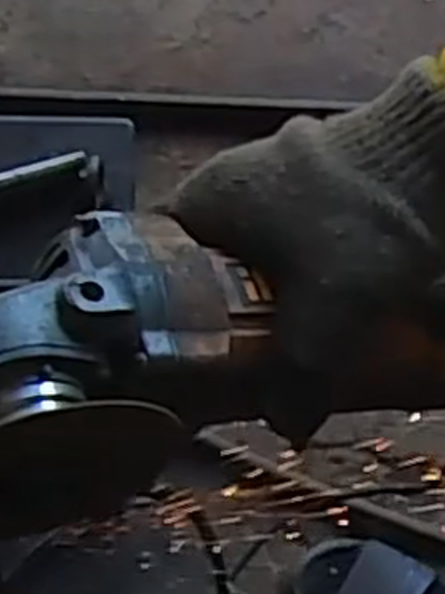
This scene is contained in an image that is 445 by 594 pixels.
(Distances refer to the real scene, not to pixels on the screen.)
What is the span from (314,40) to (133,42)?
23.1 centimetres

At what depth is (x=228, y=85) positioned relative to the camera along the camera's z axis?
1.320m

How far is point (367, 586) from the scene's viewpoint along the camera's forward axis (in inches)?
44.24

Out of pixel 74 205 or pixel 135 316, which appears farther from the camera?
pixel 74 205

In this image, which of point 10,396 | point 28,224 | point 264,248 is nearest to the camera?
point 10,396

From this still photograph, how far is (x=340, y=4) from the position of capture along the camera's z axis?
1394mm

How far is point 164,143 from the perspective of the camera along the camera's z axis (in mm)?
1282

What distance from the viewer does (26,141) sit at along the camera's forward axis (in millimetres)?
713

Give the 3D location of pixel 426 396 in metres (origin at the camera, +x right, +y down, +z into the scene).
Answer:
(0.080, 0.039, 0.422)

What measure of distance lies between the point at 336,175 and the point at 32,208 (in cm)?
37.4

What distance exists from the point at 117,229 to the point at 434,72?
0.121 m

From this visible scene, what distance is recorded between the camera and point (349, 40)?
1.372 meters

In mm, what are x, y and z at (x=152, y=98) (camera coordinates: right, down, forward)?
(-86, -243, 1300)

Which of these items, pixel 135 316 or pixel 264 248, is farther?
pixel 264 248

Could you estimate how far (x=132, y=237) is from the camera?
1.122 feet

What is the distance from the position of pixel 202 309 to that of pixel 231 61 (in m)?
1.055

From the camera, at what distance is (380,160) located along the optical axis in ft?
1.183

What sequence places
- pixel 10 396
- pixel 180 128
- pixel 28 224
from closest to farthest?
pixel 10 396
pixel 28 224
pixel 180 128

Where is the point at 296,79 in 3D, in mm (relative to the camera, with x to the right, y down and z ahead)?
(90, -267, 1313)

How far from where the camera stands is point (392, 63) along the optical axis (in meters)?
1.366

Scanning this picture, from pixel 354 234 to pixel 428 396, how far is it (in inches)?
3.99

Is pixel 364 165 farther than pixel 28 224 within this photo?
No

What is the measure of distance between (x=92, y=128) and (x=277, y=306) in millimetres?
403
